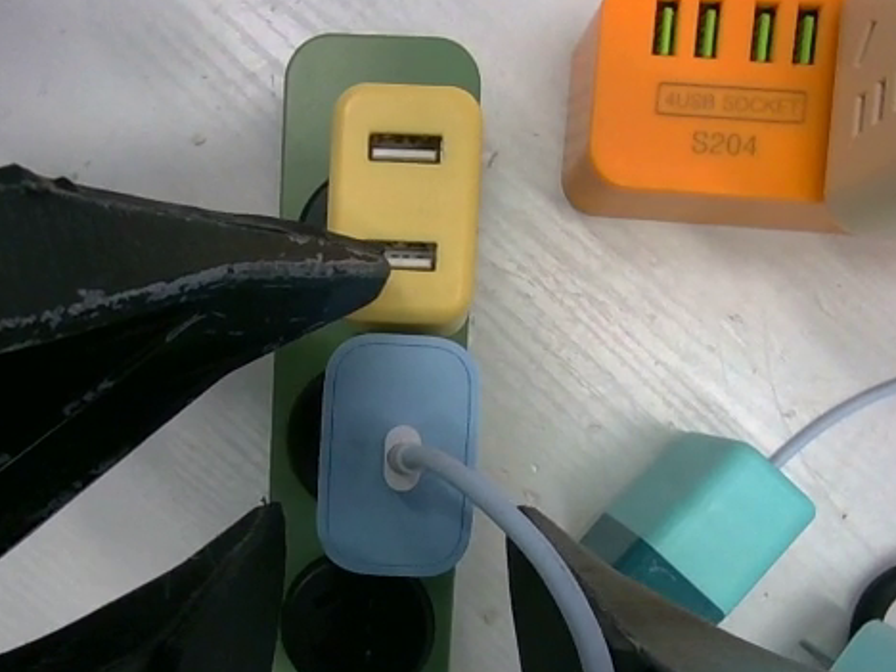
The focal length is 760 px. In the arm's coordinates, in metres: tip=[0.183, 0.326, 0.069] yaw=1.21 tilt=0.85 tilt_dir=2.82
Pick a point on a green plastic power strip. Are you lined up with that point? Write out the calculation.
Green plastic power strip: at (330, 64)
Going straight down, the gripper lands at: (395, 525)
Gap right in the picture ≈ -0.016 m
Gap up in the picture ≈ 0.102 m
Picture right, in the arm's axes = (cos(yaw), sin(yaw)) = (cos(1.21), sin(1.21)) = (0.353, 0.936)
Picture up, in the arm's axes = (-sin(yaw), cos(yaw)) = (-0.936, 0.353)
Move = gap right * picture right + gap up * picture up = -0.016 * (0.353, 0.936) + 0.102 * (-0.936, 0.353) = (-0.101, 0.021) m
Goal = tip + move = (0.183, 0.326) + (-0.101, 0.021) = (0.082, 0.347) m
Length of the move = sqrt((-0.101)^2 + 0.021^2) = 0.103 m
Lined up (within 0.02 m)? 0.103 >= 0.02, so no
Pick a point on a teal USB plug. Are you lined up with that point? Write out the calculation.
Teal USB plug: at (713, 514)
Going straight down, the gripper lands at: (395, 525)
Gap right in the picture ≈ 0.070 m
Gap up in the picture ≈ 0.000 m
Picture right, in the arm's axes = (cos(yaw), sin(yaw)) = (cos(1.21), sin(1.21)) = (0.353, 0.936)
Picture up, in the arm's axes = (-sin(yaw), cos(yaw)) = (-0.936, 0.353)
Move = gap right * picture right + gap up * picture up = 0.070 * (0.353, 0.936) + 0.000 * (-0.936, 0.353) = (0.025, 0.066) m
Goal = tip + move = (0.183, 0.326) + (0.025, 0.066) = (0.208, 0.392) m
Length of the move = sqrt(0.025^2 + 0.066^2) = 0.071 m
Lined up (within 0.02 m)? 0.071 >= 0.02, so no
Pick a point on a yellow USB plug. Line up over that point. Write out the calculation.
Yellow USB plug: at (406, 140)
Going straight down, the gripper lands at: (395, 525)
Gap right in the picture ≈ 0.004 m
Gap up in the picture ≈ 0.068 m
Picture right, in the arm's axes = (cos(yaw), sin(yaw)) = (cos(1.21), sin(1.21)) = (0.353, 0.936)
Picture up, in the arm's axes = (-sin(yaw), cos(yaw)) = (-0.936, 0.353)
Move = gap right * picture right + gap up * picture up = 0.004 * (0.353, 0.936) + 0.068 * (-0.936, 0.353) = (-0.062, 0.028) m
Goal = tip + move = (0.183, 0.326) + (-0.062, 0.028) = (0.121, 0.354) m
Length of the move = sqrt((-0.062)^2 + 0.028^2) = 0.068 m
Already lined up (within 0.02 m)? 0.068 >= 0.02, so no
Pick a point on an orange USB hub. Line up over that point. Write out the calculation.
Orange USB hub: at (703, 69)
Going straight down, the gripper lands at: (395, 525)
Gap right in the picture ≈ 0.068 m
Gap up in the picture ≈ 0.098 m
Picture right, in the arm's axes = (cos(yaw), sin(yaw)) = (cos(1.21), sin(1.21)) = (0.353, 0.936)
Picture up, in the arm's axes = (-sin(yaw), cos(yaw)) = (-0.936, 0.353)
Move = gap right * picture right + gap up * picture up = 0.068 * (0.353, 0.936) + 0.098 * (-0.936, 0.353) = (-0.068, 0.098) m
Goal = tip + move = (0.183, 0.326) + (-0.068, 0.098) = (0.115, 0.424) m
Length of the move = sqrt((-0.068)^2 + 0.098^2) = 0.119 m
Already lined up (within 0.02 m)? 0.119 >= 0.02, so no
